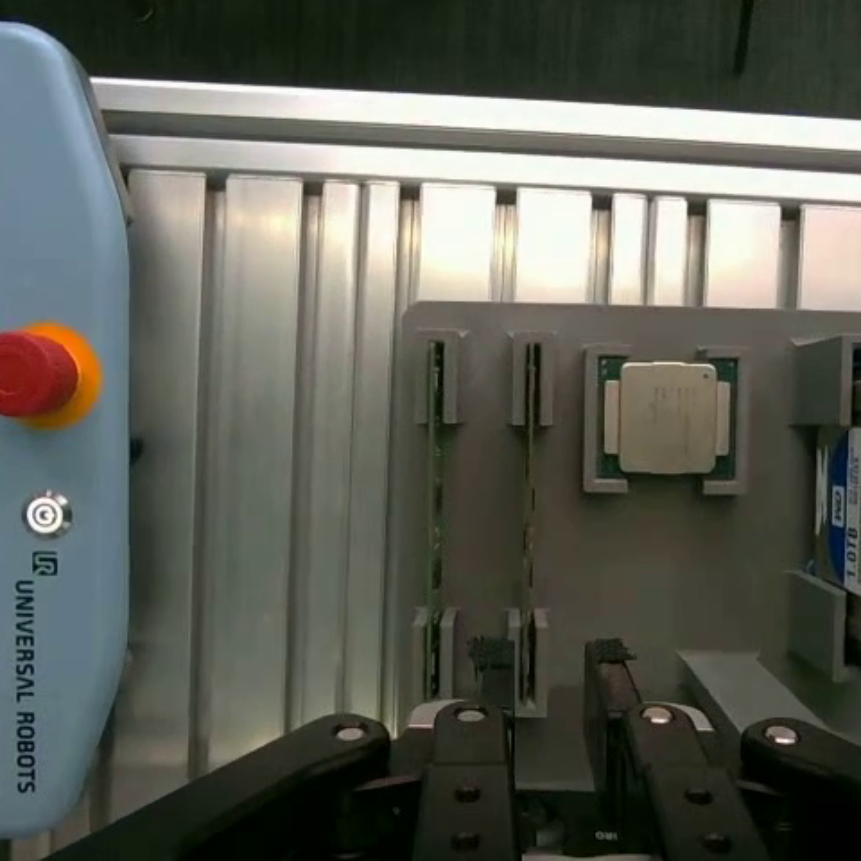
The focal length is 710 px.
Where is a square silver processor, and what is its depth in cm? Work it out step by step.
Position in the image: (668, 413)
Edge pixels: (668, 363), (668, 474)
Size in the image = 474 - 363 = 111 px
Actual size: about 4.3 cm
Distance from the camera = focal length * actual size / size in the image = 710 * 4.3 / 111 = 27.5 cm
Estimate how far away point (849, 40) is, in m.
1.16
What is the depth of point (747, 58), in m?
1.15
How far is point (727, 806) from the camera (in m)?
0.08
